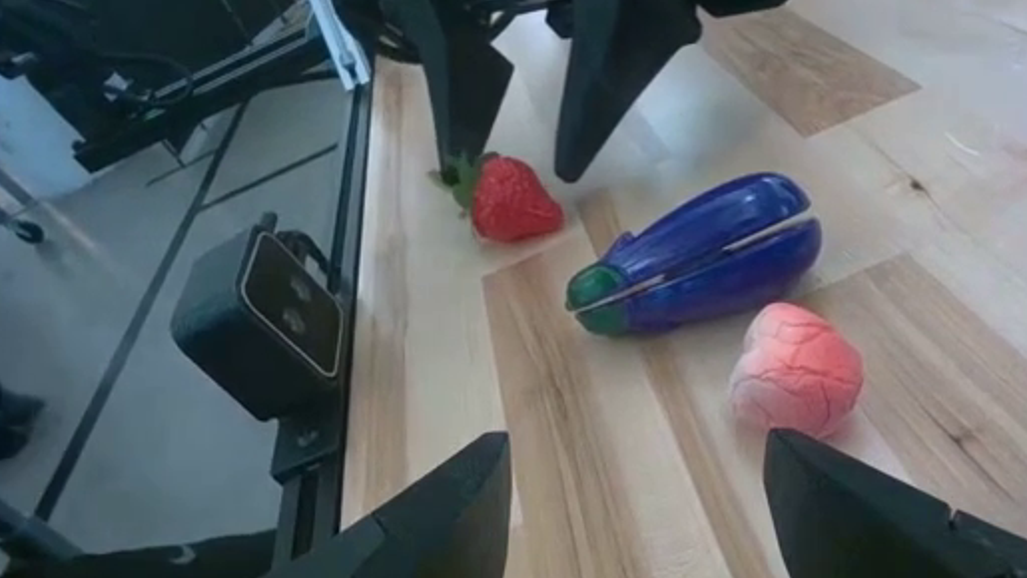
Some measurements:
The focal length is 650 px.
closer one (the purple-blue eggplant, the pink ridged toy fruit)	The pink ridged toy fruit.
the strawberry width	3 cm.
